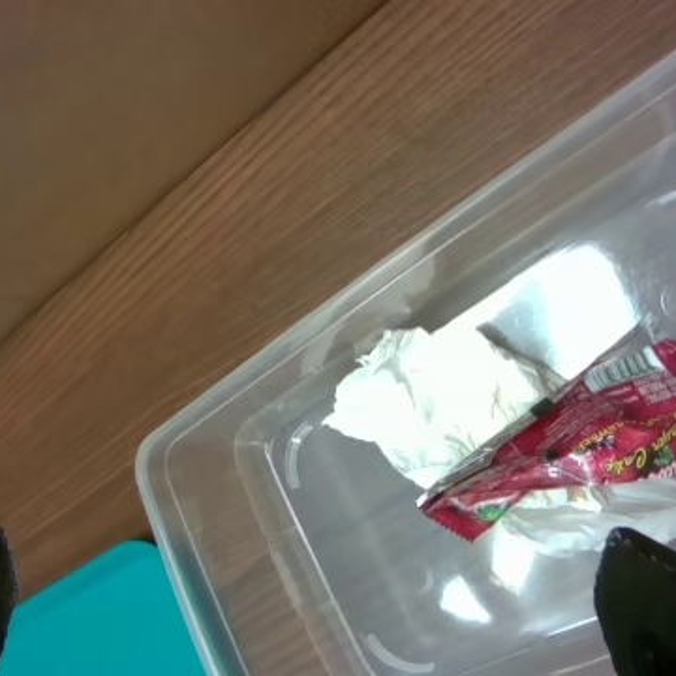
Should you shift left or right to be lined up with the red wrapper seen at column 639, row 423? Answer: The lateral correction needed for the red wrapper seen at column 639, row 423 is to the right.
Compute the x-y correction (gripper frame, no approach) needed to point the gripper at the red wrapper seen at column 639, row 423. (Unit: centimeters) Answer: The alignment correction needed for the red wrapper seen at column 639, row 423 in the gripper's own frame is 13.7 centimeters right and 6.4 centimeters down.
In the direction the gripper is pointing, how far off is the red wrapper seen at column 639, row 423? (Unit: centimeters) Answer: Moving straight along its axis, the tool tip reaches the level of the red wrapper seen at column 639, row 423 after 14.0 centimeters.
